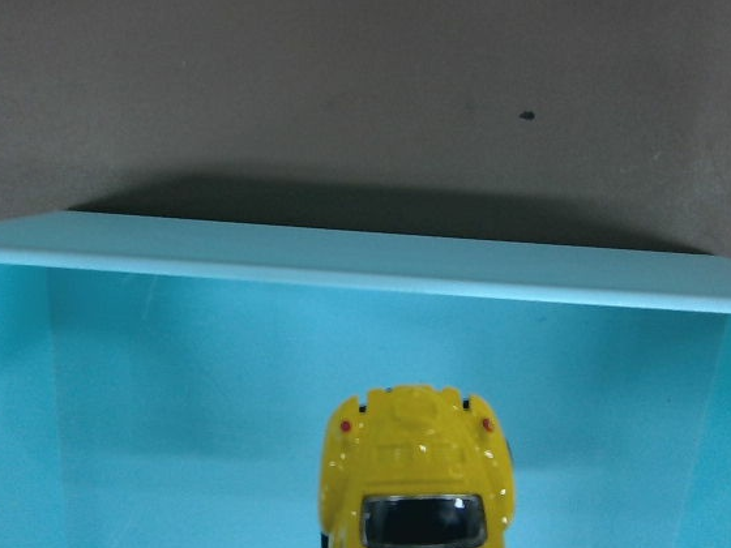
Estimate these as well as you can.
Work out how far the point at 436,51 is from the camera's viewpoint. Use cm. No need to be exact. Around 24 centimetres.
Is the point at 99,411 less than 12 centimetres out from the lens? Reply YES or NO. NO
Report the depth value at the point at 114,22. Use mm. It's roughly 241 millimetres from the lens.
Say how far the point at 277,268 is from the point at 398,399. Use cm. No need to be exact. Just about 5 centimetres.
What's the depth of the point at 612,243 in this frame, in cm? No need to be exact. The camera is 26 centimetres from the point at 612,243.
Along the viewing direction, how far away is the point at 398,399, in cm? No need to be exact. I'd estimate 14 centimetres.
